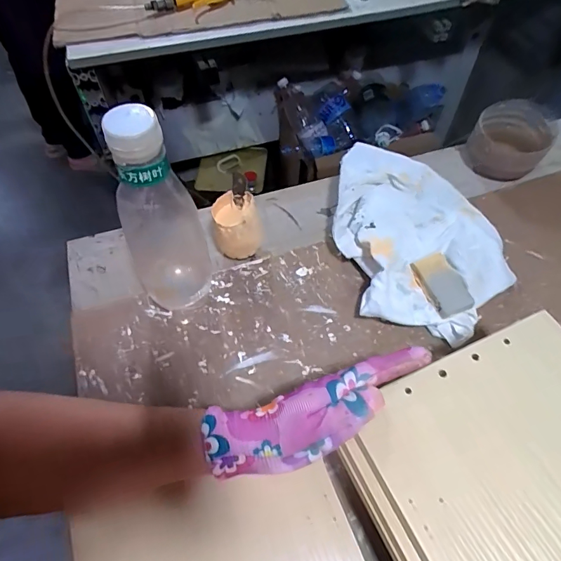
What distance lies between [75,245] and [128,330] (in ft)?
0.540

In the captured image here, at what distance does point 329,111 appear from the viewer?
4.422 feet

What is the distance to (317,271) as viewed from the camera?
1.689 ft

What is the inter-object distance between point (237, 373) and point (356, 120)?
1.165m

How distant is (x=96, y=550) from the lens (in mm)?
308

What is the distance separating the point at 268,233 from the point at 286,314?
5.58 inches

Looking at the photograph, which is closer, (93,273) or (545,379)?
(545,379)

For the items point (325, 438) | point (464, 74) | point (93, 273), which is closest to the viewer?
point (325, 438)

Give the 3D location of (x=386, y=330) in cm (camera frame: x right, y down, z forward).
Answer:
(11.9, 5.6, 47.1)

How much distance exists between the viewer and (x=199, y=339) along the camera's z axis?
0.465 metres

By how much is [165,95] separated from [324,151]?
0.565 m

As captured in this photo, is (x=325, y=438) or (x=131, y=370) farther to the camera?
(x=131, y=370)

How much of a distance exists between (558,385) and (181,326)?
0.360m

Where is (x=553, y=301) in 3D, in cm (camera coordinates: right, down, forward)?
(31.9, 2.4, 49.0)

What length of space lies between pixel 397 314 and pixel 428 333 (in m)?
0.042

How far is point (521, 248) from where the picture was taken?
53.2cm

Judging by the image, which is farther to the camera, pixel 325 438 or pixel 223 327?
pixel 223 327

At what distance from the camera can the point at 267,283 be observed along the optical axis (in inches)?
19.96

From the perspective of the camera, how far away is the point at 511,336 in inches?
13.55

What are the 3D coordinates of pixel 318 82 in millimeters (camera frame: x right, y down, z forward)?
(134, -690, 1457)

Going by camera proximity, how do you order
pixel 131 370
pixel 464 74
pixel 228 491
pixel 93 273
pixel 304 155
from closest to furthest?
pixel 228 491
pixel 131 370
pixel 93 273
pixel 304 155
pixel 464 74

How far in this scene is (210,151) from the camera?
160.0 centimetres

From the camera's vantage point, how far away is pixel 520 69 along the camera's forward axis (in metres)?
1.344
